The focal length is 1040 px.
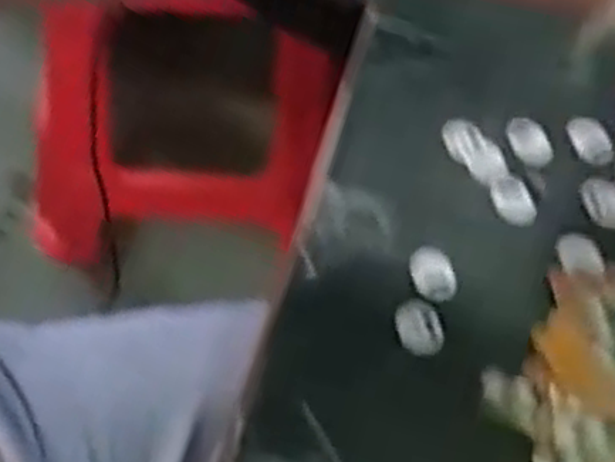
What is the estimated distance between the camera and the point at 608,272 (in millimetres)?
407

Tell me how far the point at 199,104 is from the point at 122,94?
0.143 m

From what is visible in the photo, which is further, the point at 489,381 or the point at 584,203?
the point at 584,203

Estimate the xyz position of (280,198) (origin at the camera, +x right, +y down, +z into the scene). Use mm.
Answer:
(-30, -36, 1132)

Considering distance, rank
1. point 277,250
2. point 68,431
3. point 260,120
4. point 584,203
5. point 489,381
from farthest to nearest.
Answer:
point 260,120
point 277,250
point 68,431
point 584,203
point 489,381

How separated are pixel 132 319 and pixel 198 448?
8.8 centimetres

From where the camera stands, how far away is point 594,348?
0.393 metres

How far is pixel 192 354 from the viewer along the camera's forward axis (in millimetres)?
569

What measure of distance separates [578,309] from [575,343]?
0.014 metres

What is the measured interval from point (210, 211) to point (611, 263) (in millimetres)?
796

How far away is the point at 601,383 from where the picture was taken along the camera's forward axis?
38.7cm

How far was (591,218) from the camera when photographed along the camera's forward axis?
0.437m

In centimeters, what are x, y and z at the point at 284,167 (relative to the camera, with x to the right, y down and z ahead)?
(-2.4, -6.8, 110.0)

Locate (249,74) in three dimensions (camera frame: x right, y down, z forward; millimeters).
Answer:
(-72, -192, 1269)

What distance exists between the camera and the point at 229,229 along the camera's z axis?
118.9cm

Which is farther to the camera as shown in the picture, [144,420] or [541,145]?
[144,420]

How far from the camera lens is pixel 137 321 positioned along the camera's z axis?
583 mm

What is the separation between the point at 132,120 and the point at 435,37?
1041 mm

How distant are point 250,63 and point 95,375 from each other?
2.475 ft

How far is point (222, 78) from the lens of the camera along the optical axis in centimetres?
130.4

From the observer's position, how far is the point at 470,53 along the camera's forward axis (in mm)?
457

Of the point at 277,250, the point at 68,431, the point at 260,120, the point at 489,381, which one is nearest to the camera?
the point at 489,381
